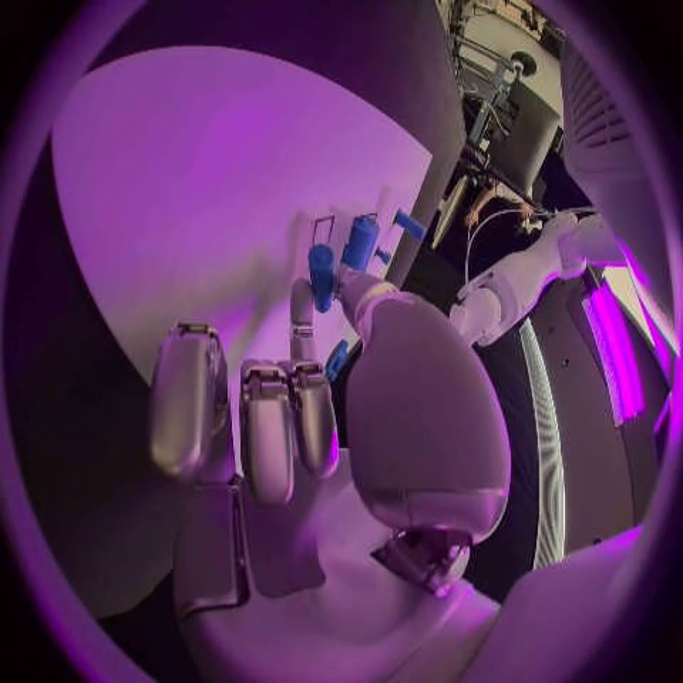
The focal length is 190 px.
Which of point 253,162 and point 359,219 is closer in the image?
point 253,162

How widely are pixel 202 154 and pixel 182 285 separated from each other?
0.156 feet

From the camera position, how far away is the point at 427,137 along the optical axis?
0.196 m

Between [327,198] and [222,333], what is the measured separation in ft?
0.336

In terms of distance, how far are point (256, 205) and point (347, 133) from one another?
0.076 metres

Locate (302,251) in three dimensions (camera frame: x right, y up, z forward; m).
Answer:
(-0.025, 0.052, 0.132)

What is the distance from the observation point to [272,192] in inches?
3.43

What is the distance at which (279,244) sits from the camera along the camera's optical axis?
0.111 m

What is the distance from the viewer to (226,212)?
73 mm

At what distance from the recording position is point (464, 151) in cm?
45.6

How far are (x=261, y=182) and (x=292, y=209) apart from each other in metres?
0.027

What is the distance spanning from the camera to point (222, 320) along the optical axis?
103 millimetres

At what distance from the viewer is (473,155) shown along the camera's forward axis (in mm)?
449

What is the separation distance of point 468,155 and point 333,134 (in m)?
0.724

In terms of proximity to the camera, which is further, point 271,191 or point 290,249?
point 290,249

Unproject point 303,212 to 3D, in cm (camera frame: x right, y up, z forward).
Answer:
(-2.2, 6.6, 11.3)

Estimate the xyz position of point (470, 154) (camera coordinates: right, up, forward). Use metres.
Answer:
(0.464, 0.520, 0.451)

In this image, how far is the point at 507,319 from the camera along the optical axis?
0.287 metres

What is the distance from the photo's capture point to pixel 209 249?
2.97 inches

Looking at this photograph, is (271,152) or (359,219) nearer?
(271,152)

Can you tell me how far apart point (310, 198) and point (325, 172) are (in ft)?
0.056
